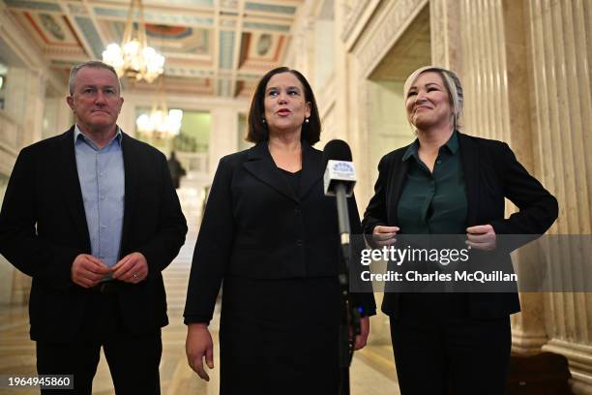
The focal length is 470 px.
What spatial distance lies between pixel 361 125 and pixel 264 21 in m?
5.27

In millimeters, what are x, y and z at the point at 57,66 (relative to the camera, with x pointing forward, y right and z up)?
(12281, -6231, 3425)

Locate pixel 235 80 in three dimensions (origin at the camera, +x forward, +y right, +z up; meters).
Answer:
(13.95, -1.79, 3.46)

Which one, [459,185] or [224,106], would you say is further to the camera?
[224,106]

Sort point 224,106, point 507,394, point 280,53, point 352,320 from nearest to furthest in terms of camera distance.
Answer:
point 352,320
point 507,394
point 280,53
point 224,106

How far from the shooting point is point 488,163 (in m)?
1.50

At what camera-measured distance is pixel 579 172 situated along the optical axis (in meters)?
2.49

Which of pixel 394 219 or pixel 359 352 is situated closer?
pixel 394 219

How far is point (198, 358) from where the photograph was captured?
4.73 ft

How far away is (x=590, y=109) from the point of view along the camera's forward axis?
2.44 meters

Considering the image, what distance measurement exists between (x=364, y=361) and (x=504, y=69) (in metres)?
2.82

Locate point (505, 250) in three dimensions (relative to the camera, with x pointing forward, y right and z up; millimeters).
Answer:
(1403, 625, -157)

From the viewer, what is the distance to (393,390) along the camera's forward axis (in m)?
3.35

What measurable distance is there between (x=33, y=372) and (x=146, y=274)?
2.89 m

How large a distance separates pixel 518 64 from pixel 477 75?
340 millimetres

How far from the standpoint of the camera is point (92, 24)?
34.0 feet

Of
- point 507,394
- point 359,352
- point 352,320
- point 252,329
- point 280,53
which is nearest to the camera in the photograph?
point 352,320

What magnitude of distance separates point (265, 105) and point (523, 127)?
207 centimetres

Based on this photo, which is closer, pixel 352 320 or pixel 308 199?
pixel 352 320

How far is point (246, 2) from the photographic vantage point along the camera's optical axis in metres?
9.53

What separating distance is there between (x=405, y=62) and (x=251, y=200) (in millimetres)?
4585

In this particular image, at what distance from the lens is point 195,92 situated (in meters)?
15.6

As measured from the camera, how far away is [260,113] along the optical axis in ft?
5.49
